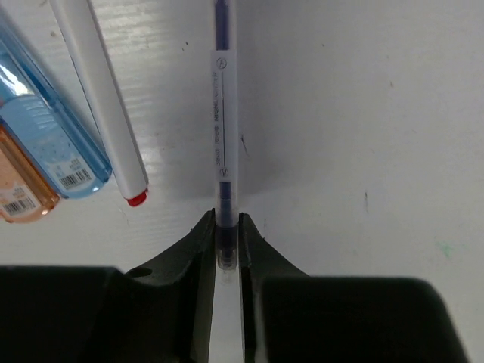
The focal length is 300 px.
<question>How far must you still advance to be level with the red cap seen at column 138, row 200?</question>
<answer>Approximately 0.7 centimetres</answer>
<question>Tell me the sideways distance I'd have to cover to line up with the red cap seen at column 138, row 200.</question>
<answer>Left by 4.6 centimetres</answer>
